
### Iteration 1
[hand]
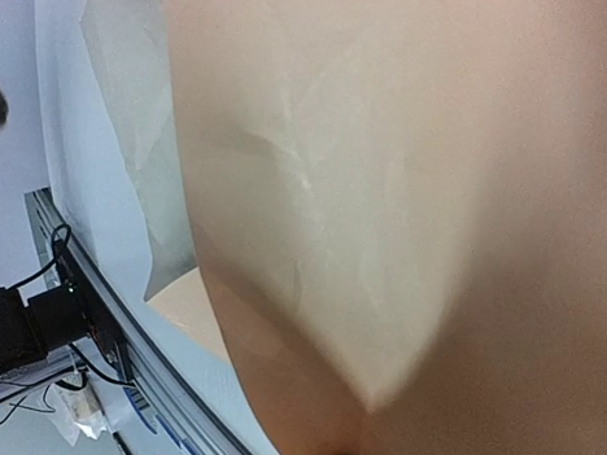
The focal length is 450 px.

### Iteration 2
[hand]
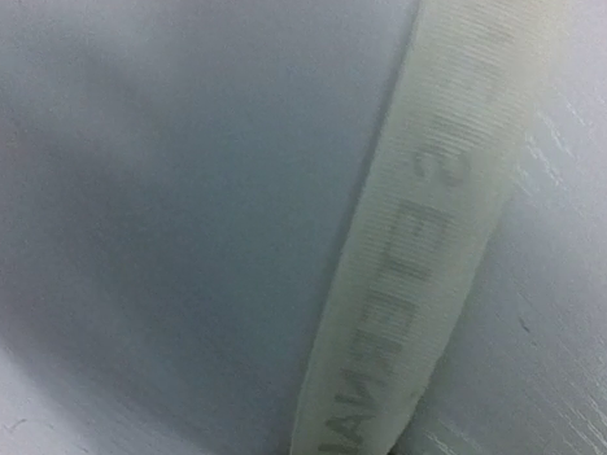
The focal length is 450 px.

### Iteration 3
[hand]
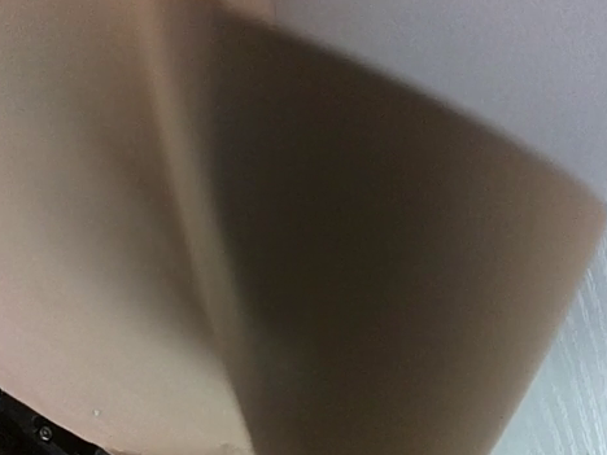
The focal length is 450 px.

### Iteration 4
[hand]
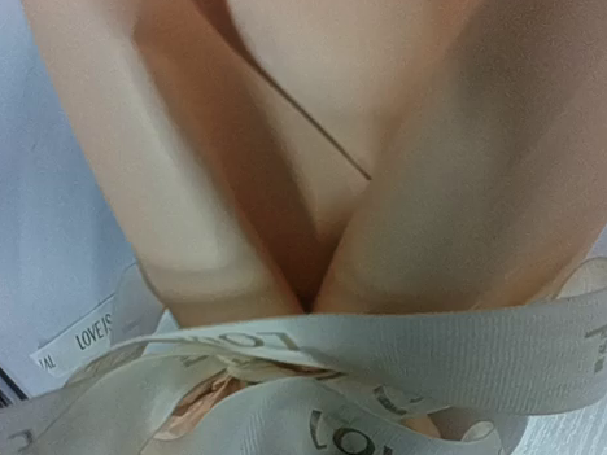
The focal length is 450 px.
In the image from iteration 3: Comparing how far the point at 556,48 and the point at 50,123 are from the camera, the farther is the point at 50,123.
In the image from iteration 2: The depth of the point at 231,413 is 8.9 cm.
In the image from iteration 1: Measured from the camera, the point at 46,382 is 63.9 cm away.
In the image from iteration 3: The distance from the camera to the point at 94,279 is 10.0 cm.
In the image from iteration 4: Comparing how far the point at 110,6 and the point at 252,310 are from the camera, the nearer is the point at 110,6.
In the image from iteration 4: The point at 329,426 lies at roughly 8.1 cm from the camera.
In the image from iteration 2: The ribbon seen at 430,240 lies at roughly 7.5 cm from the camera.
